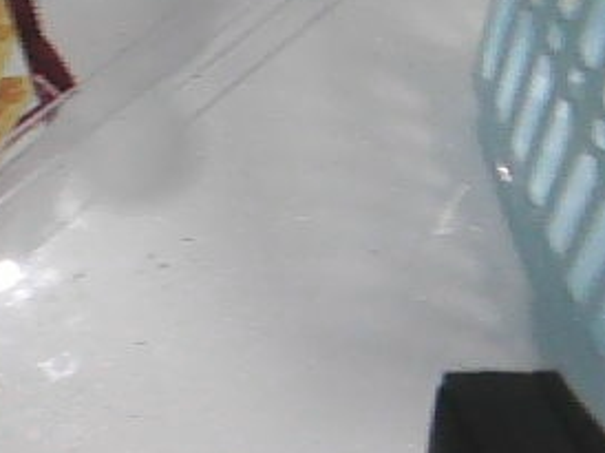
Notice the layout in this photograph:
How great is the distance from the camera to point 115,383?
0.362 metres

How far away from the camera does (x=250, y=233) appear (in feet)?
1.312

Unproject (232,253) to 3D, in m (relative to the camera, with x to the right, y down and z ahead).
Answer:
(-0.025, 0.010, 0.395)

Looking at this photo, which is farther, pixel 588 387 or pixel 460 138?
pixel 460 138

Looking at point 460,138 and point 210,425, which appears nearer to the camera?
point 210,425

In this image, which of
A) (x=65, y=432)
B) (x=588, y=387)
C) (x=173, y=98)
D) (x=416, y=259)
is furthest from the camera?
(x=173, y=98)

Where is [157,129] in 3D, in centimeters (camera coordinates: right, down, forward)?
(-5.7, -3.8, 42.2)

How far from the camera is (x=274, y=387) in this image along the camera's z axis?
14.49 inches

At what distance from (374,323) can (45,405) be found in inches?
4.60

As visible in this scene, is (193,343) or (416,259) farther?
(416,259)

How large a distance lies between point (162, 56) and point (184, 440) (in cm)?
16.7

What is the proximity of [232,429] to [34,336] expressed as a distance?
75 mm

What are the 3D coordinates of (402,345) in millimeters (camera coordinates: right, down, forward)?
(34, 41, 382)

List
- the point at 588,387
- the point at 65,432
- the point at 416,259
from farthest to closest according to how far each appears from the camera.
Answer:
the point at 416,259
the point at 588,387
the point at 65,432

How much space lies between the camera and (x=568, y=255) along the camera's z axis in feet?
1.197

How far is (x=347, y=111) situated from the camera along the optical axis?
1.431ft

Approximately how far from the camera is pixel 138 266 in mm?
387

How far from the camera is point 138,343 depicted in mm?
370

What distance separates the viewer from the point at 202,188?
40.9 cm

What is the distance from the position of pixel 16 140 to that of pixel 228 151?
8.2cm

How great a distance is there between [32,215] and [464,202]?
0.534 feet

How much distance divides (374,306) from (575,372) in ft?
0.228

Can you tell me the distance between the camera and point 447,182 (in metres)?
0.422
